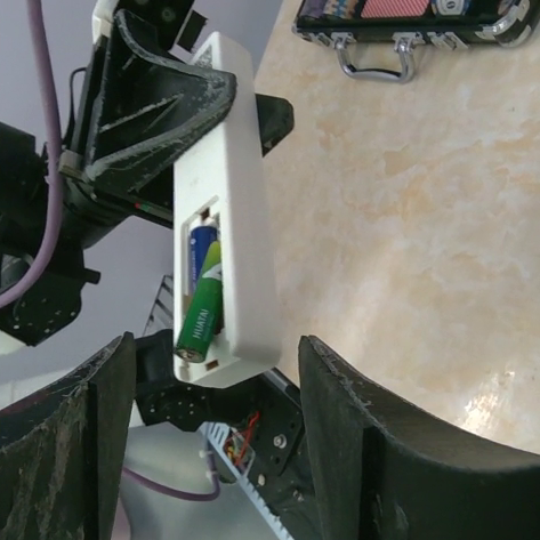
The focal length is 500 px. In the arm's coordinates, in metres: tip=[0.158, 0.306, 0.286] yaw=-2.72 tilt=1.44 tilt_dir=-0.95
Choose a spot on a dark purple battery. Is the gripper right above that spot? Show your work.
Dark purple battery: at (203, 234)
Going straight down, the gripper lands at: (223, 346)
Error right in the image ≈ -0.011 m
Error up in the image ≈ 0.046 m
Image right, in the arm's axes = (cos(yaw), sin(yaw)) = (cos(-2.72), sin(-2.72)) = (-0.912, -0.409)
Image up, in the arm's axes = (-sin(yaw), cos(yaw)) = (0.409, -0.912)
Move = error right · image right + error up · image up = -0.011 · (-0.912, -0.409) + 0.046 · (0.409, -0.912) = (0.029, -0.037) m
Goal = tip + move = (0.158, 0.306) + (0.029, -0.037) = (0.187, 0.269) m
Length of the move = √(0.029² + (-0.037)²) = 0.047 m
Lined up (within 0.02 m)? 0.047 ≥ 0.02, so no
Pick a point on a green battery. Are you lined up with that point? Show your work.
Green battery: at (198, 331)
Going straight down, the gripper lands at: (223, 346)
Error right in the image ≈ -0.005 m
Error up in the image ≈ 0.006 m
Image right, in the arm's axes = (cos(yaw), sin(yaw)) = (cos(-2.72), sin(-2.72)) = (-0.912, -0.409)
Image up, in the arm's axes = (-sin(yaw), cos(yaw)) = (0.409, -0.912)
Move = error right · image right + error up · image up = -0.005 · (-0.912, -0.409) + 0.006 · (0.409, -0.912) = (0.007, -0.003) m
Goal = tip + move = (0.158, 0.306) + (0.007, -0.003) = (0.165, 0.303) m
Length of the move = √(0.007² + (-0.003)²) = 0.008 m
Lined up (within 0.02 m)? 0.008 < 0.02, so yes
